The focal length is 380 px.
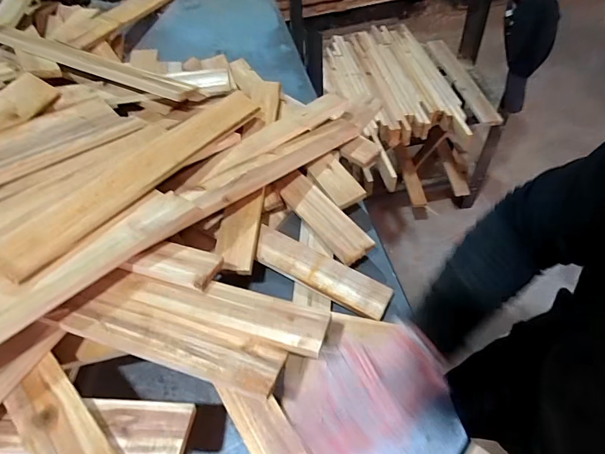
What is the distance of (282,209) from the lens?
697 millimetres

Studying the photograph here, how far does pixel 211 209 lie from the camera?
583mm

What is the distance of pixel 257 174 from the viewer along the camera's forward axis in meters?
0.651

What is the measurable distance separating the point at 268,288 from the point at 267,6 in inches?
39.21

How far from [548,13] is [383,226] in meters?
0.841

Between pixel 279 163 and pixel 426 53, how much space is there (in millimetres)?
962

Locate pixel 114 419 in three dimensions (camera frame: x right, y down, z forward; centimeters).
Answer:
(-20.6, 21.2, 41.9)

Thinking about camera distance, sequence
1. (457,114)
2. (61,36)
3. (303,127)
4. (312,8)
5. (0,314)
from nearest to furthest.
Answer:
(0,314) → (303,127) → (61,36) → (457,114) → (312,8)

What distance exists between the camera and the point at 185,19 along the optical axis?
1198 millimetres

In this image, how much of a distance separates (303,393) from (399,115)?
897 millimetres

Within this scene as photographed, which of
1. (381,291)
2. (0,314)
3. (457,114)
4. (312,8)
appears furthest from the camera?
(312,8)

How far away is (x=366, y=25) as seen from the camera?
2500mm

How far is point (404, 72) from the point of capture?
4.236 ft

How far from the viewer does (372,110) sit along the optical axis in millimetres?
857

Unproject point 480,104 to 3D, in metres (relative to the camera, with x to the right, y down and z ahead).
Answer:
(0.577, -0.393, 1.210)

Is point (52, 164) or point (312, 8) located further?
point (312, 8)

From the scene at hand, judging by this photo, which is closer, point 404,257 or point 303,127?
point 303,127

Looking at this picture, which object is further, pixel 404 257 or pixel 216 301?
pixel 404 257

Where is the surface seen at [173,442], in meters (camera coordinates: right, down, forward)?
(-0.136, 0.228, 0.401)

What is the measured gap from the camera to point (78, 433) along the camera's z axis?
0.393 meters

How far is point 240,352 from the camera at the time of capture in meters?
0.436

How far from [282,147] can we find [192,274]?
310 mm

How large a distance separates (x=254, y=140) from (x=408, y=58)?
0.891 m
